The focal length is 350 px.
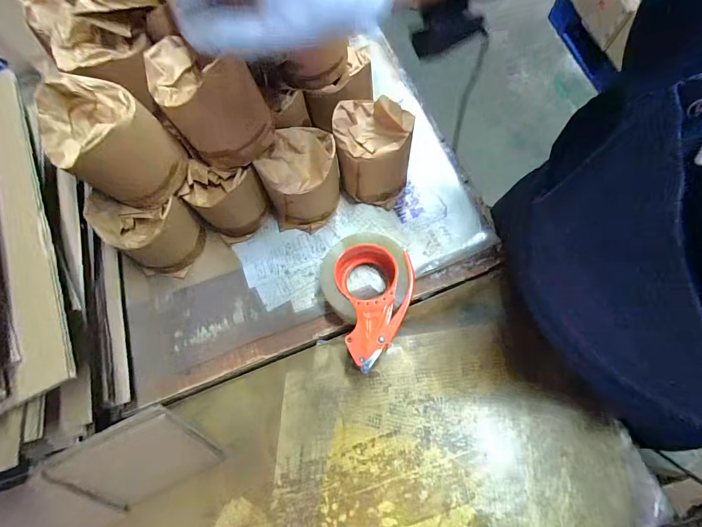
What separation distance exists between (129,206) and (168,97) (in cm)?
14.5

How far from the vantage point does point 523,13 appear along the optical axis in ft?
1.51

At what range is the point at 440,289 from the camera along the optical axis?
19.23 inches

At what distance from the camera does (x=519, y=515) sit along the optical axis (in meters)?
0.41

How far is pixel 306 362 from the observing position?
46.9 centimetres

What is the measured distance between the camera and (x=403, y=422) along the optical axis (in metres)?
0.44

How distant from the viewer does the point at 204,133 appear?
1.255 ft

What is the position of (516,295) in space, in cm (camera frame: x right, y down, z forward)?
(22.2, 4.3, 47.1)

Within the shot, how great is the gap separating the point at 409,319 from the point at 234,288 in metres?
0.25

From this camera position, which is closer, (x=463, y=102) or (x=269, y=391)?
(x=269, y=391)

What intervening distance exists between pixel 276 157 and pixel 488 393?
15.88 inches

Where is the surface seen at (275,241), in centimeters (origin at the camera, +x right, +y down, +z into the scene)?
(-11.3, -3.3, 52.3)

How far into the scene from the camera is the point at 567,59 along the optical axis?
499 mm

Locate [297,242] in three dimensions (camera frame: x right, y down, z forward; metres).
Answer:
(-0.079, -0.031, 0.520)

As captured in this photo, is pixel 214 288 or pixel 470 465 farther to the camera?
pixel 214 288

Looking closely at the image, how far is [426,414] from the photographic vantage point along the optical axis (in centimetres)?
44.0

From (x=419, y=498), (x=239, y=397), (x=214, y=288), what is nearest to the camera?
(x=419, y=498)

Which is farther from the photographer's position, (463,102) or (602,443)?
(463,102)

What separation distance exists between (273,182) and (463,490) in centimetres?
43.5

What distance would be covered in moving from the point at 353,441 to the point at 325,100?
456 mm

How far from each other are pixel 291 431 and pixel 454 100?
1.777 feet

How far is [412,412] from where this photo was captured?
441 mm

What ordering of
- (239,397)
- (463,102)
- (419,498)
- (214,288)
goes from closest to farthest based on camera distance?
1. (419,498)
2. (239,397)
3. (214,288)
4. (463,102)
